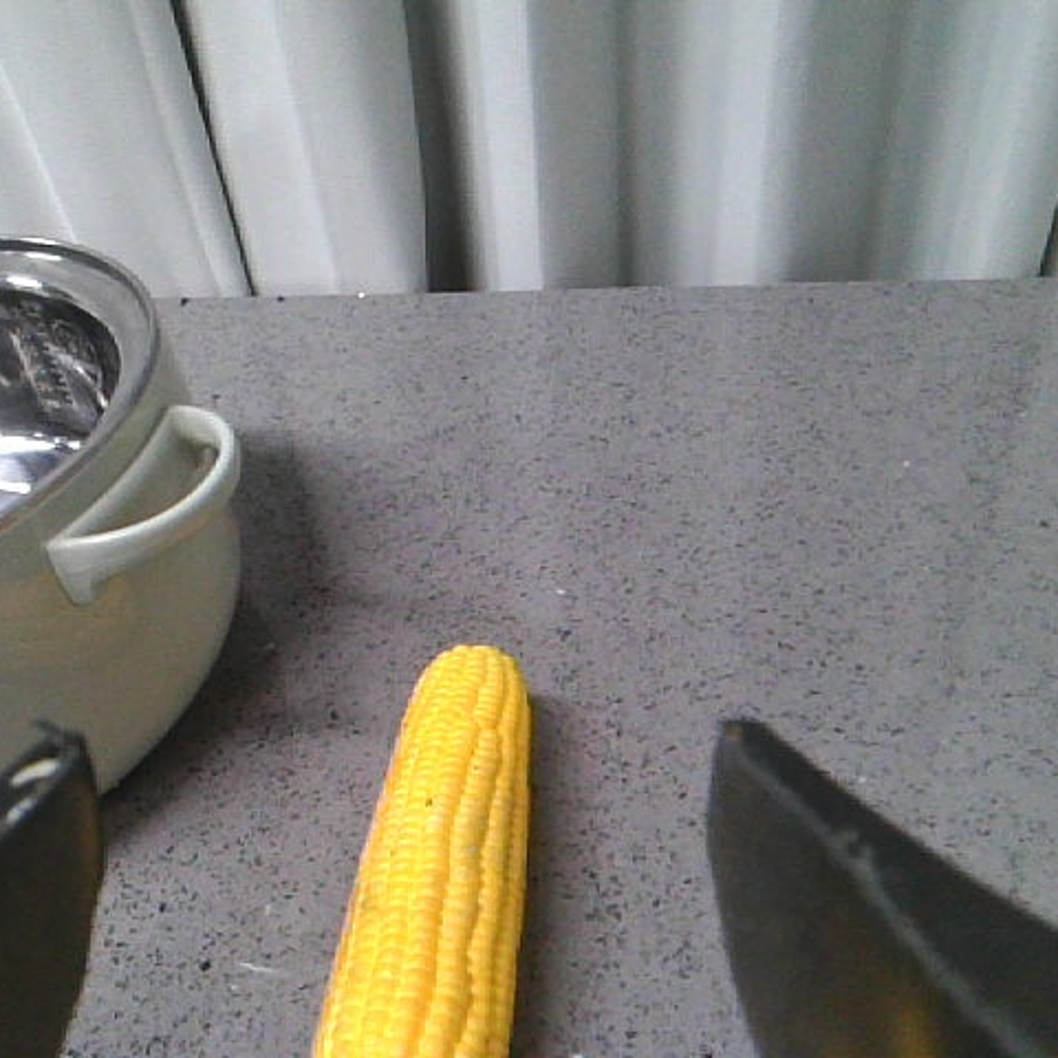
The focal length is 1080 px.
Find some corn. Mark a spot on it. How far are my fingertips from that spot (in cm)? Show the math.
Where the fingertips would meet: pixel (405, 798), depth ~ 11.7 cm
Corn: pixel (422, 986), depth ~ 27.2 cm
Ahead = object depth - fingertip depth = 27.2 - 11.7 = 15.5 cm
Right of the fingertips ~ 0.5 cm
Down from the fingertips ~ 8.9 cm
Distance = sqrt(ahead**2 + right**2 + down**2) = sqrt(15.5**2 + 0.5**2 + 8.9**2) = 17.9 cm
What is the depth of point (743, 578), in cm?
43.1
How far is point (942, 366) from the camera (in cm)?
52.1
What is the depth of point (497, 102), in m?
0.58
